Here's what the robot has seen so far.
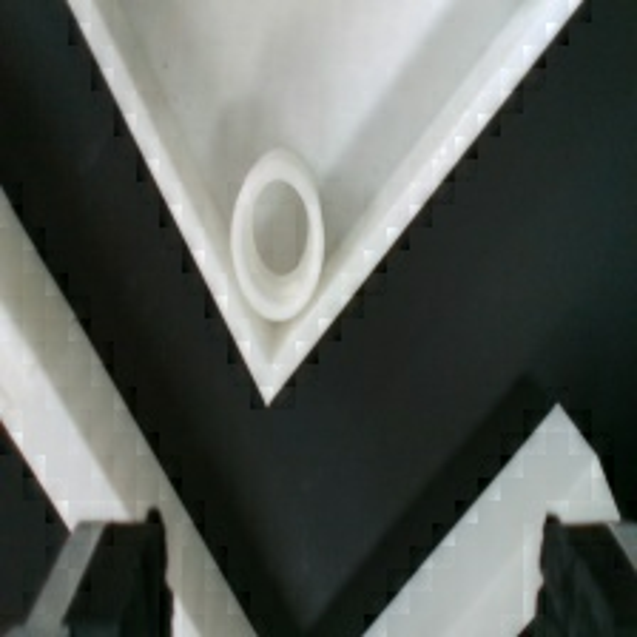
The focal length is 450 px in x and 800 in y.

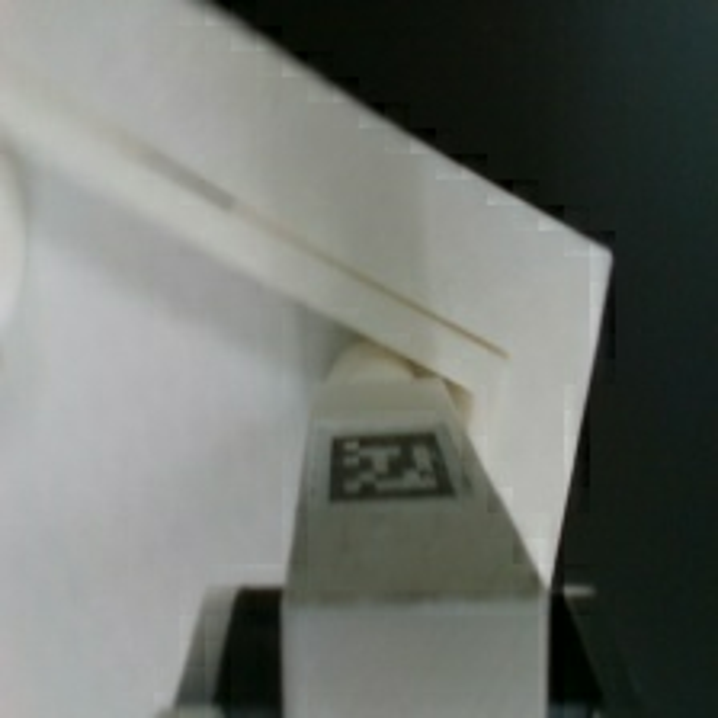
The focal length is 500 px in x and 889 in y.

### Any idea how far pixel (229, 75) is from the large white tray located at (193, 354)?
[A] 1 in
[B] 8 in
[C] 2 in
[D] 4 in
C

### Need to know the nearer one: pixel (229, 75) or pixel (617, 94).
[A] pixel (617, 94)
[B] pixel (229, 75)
B

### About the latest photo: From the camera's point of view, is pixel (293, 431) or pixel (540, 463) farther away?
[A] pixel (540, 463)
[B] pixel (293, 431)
B

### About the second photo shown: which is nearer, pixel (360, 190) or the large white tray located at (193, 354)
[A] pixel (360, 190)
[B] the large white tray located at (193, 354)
A

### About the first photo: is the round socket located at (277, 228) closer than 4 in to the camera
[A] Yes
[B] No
B

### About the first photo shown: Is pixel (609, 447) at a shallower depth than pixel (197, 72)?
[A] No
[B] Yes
A

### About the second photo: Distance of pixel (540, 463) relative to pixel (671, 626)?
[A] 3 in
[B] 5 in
A

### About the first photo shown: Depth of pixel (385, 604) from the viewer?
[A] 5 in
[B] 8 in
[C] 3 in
B

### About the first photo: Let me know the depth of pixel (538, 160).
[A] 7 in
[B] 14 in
A

